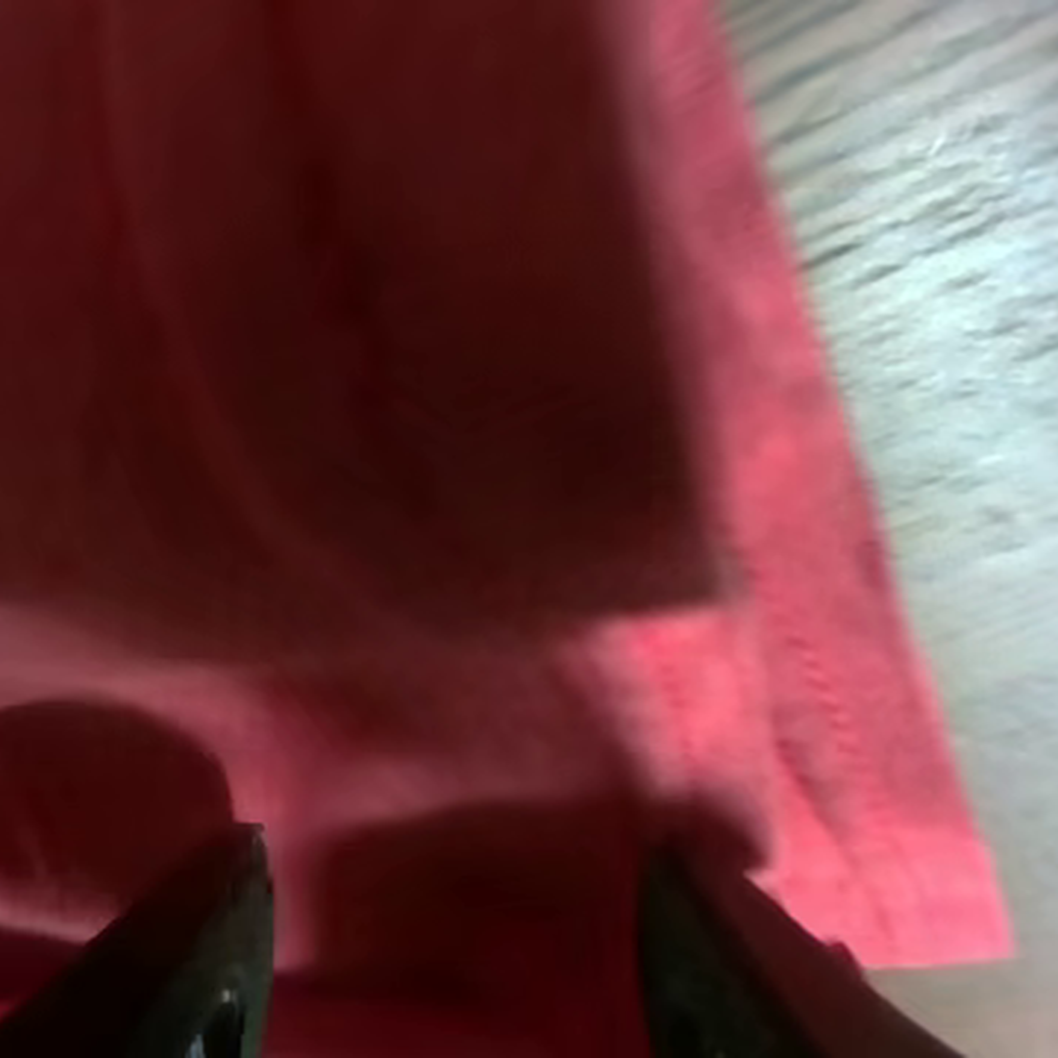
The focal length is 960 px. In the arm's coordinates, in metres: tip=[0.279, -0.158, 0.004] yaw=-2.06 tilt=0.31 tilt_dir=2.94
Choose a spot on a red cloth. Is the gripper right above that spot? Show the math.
Red cloth: pixel (183, 430)
Where the gripper would land: (442, 774)
Gap right in the picture ≈ -0.019 m
Gap up in the picture ≈ 0.045 m
Picture right, in the arm's axes = (cos(yaw), sin(yaw)) = (cos(-2.06), sin(-2.06)) = (-0.470, -0.883)
Picture up, in the arm's axes = (-sin(yaw), cos(yaw)) = (0.883, -0.470)
Move = gap right · picture right + gap up · picture up = -0.019 · (-0.470, -0.883) + 0.045 · (0.883, -0.470) = (0.049, -0.004) m
New position = tip + move = (0.279, -0.158) + (0.049, -0.004) = (0.328, -0.162) m
Length of the move = √(0.049² + (-0.004)²) = 0.049 m
Lined up (within 0.02 m)? 0.049 ≥ 0.02, so no
